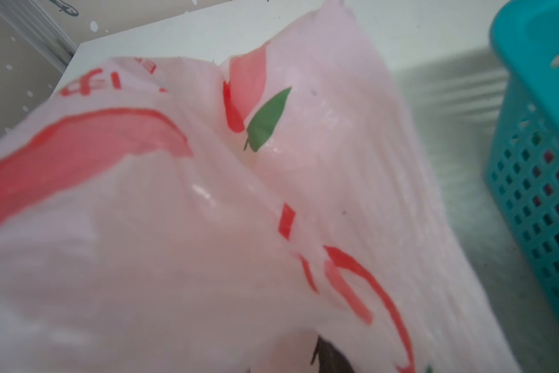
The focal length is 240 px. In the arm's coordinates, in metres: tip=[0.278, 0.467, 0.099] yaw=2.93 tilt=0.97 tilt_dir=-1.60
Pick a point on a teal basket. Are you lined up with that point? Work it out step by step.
Teal basket: at (558, 174)
Where the gripper would land, going straight down: (315, 339)
Gap right in the image ~ 0.131 m
Gap up in the image ~ 0.065 m
Image right, in the arm's axes = (cos(yaw), sin(yaw)) = (cos(2.93), sin(2.93)) = (-0.978, 0.210)
Image up, in the arm's axes = (-sin(yaw), cos(yaw)) = (-0.210, -0.978)
Move = gap right * image right + gap up * image up = 0.131 * (-0.978, 0.210) + 0.065 * (-0.210, -0.978) = (-0.142, -0.036) m
Target = tip + move = (0.278, 0.467) + (-0.142, -0.036) = (0.136, 0.431) m
Length of the move = sqrt((-0.142)**2 + (-0.036)**2) = 0.146 m
Lined up (within 0.02 m)? 0.146 >= 0.02, so no
